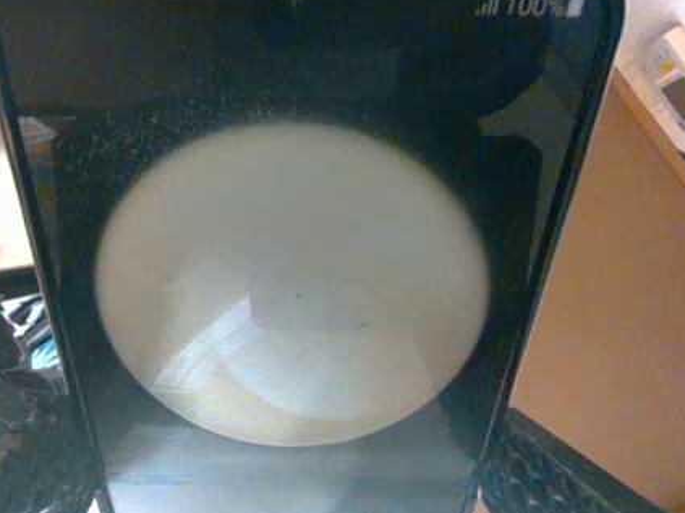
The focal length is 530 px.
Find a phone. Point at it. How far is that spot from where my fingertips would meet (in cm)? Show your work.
Where the fingertips would meet: at (292, 433), depth ≈ 9.5 cm
Phone: at (298, 123), depth ≈ 6.7 cm
Forward = object depth − fingertip depth = 6.7 − 9.5 = -2.8 cm
Right of the fingertips ≈ 0.1 cm
Down from the fingertips ≈ -5.0 cm
Straight-line distance = √(forward² + right² + down²) = √((-2.8)² + 0.1² + (-5.0)²) = 5.7 cm
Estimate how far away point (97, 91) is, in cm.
6.6
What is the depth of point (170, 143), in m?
0.069
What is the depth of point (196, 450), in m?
0.092
